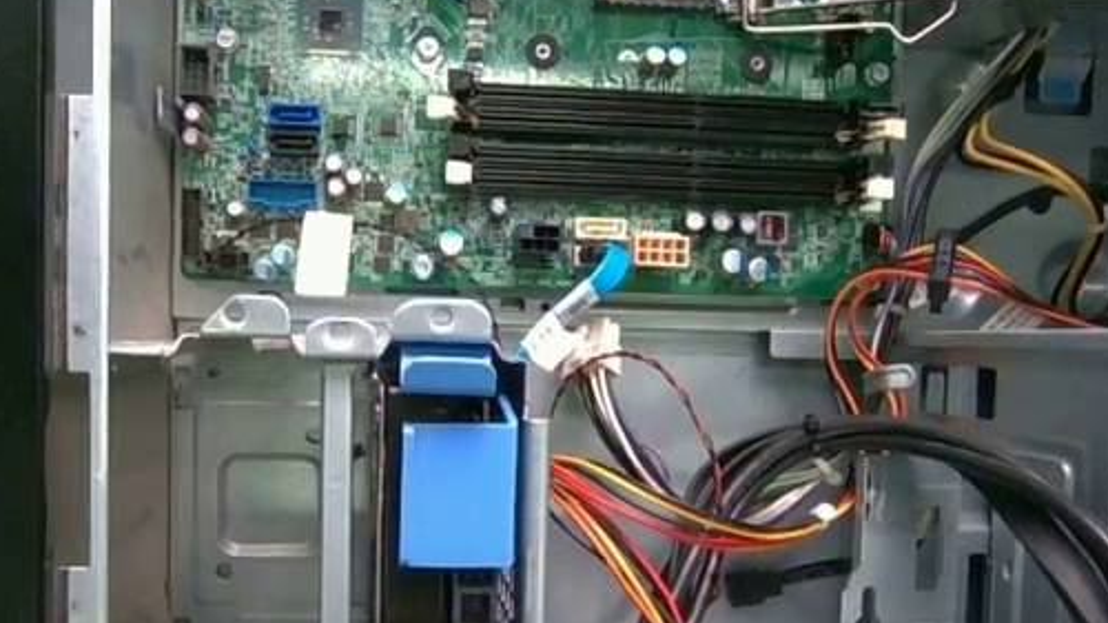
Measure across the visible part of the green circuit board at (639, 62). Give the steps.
True size ≈ 24.3 cm
Edges: (182, 62), (891, 62)
Apparent size = 891 - 182 = 709 px
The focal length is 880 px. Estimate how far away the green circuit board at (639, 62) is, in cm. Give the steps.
Depth = focal length × true size / apparent size = 880 × 24.3 / 709 = 30.2 cm
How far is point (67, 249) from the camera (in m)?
0.142
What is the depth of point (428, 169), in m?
0.295
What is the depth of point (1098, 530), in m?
0.208
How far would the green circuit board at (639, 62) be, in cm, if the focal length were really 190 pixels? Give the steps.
Depth = focal length × true size / apparent size = 190 × 24.3 / 709 = 6.5 cm
